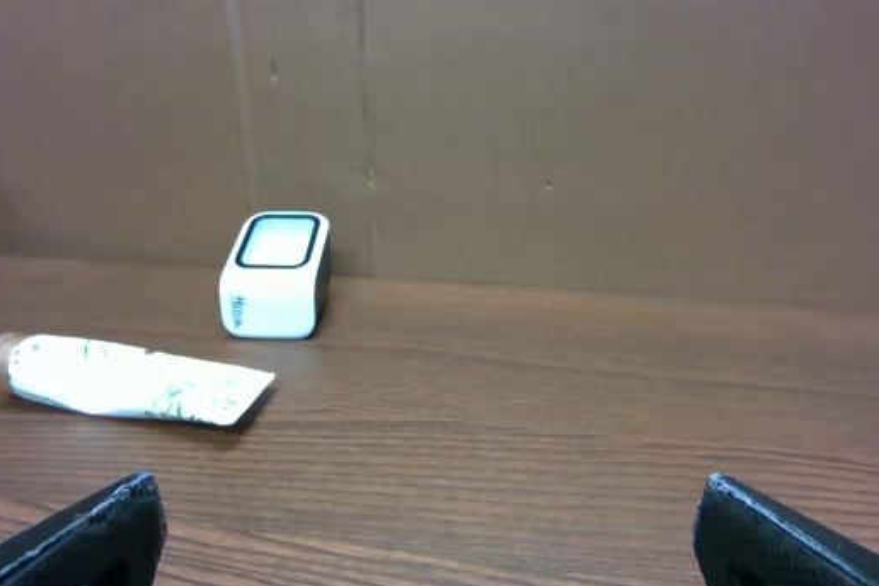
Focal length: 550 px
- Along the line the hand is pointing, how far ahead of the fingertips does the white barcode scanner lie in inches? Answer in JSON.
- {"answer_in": 15.6}
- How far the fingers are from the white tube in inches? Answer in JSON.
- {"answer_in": 15.3}
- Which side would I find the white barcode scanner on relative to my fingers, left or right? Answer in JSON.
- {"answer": "left"}
